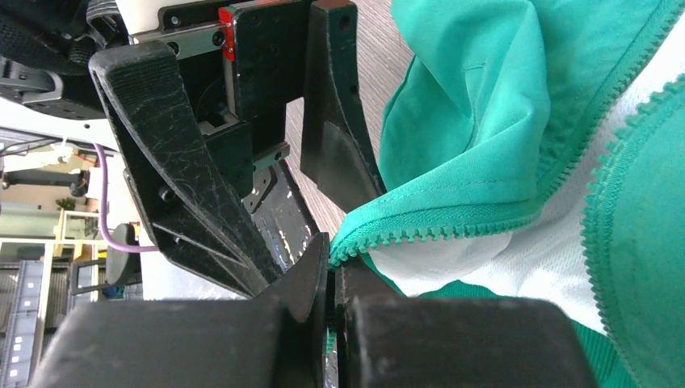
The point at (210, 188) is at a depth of 12.8 centimetres.
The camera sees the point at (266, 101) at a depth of 16.5 centimetres.
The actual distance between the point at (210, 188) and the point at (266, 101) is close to 5.7 centimetres.
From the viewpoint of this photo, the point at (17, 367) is 278.3 centimetres away.
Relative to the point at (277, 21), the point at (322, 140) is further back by 4.1 centimetres.
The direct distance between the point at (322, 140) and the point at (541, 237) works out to 13.0 centimetres.
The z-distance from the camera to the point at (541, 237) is 18.9 centimetres.
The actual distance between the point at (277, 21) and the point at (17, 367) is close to 393.8 centimetres.
